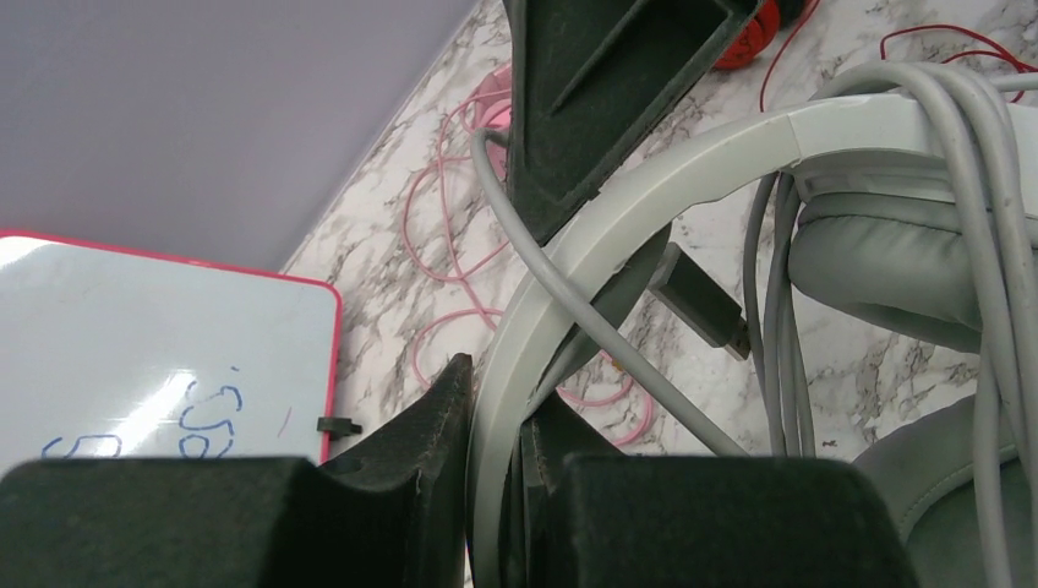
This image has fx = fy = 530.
Estimate the padded ear cup at (877, 251)'s real width, not how big it looks in the image. In centimeters, please. Number only. -> 3.7
